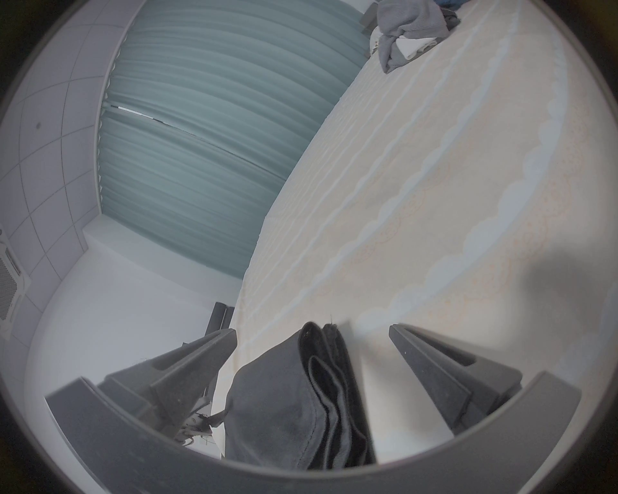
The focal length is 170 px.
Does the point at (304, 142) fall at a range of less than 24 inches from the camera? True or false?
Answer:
false
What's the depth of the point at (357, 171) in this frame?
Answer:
216 millimetres
